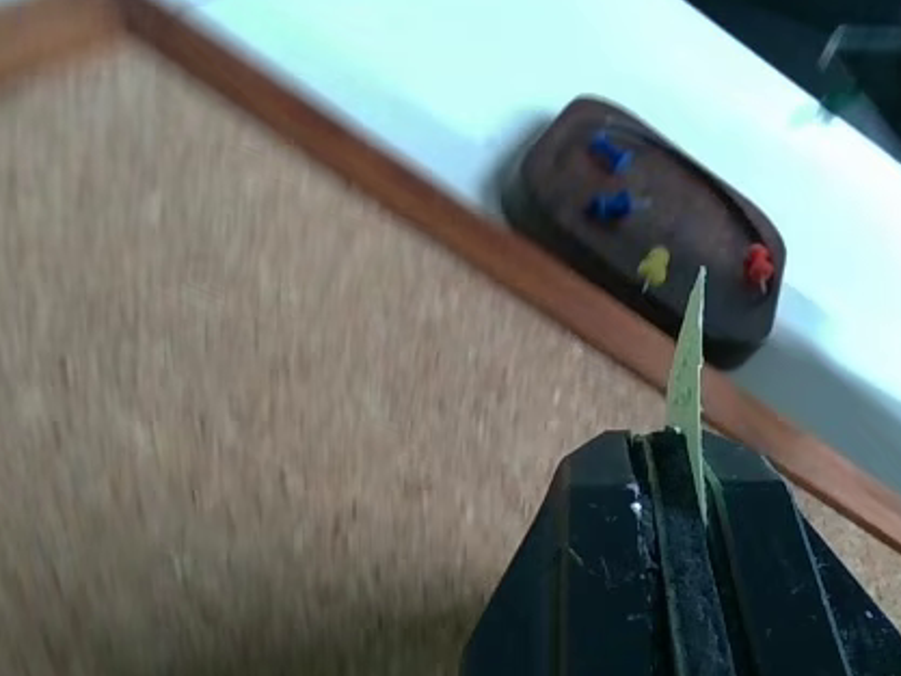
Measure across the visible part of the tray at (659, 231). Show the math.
Physical size ≈ 9.2 cm
Edge pixels: (528, 141), (774, 310)
Size in the image = √((774 - 528)² + (310 - 141)²) = 298 px
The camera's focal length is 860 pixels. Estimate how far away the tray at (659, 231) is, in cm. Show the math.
Depth = focal length · physical size / size in the image = 860 · 9.2 / 298 = 26.6 cm
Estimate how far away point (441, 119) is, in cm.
25.0
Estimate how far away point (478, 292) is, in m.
0.201
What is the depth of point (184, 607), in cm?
12.1
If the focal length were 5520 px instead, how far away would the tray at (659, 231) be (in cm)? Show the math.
Depth = focal length · physical size / size in the image = 5520 · 9.2 / 298 = 170.4 cm
